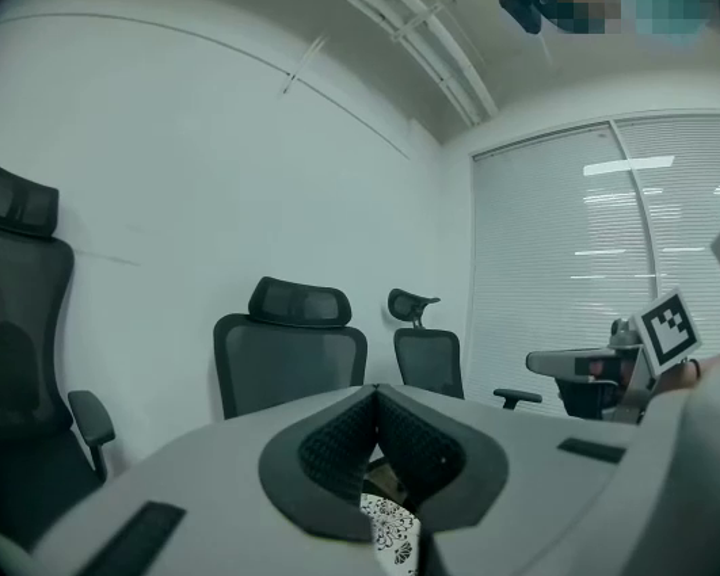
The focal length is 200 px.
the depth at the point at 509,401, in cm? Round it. The camera is 78 cm from the point at 509,401.
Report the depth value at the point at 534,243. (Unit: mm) The depth is 955 mm.
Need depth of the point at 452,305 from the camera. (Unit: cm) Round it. 130 cm or so.
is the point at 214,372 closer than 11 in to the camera No
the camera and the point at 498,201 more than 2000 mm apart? No
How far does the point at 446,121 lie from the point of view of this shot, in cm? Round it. It's roughly 154 cm from the lens.
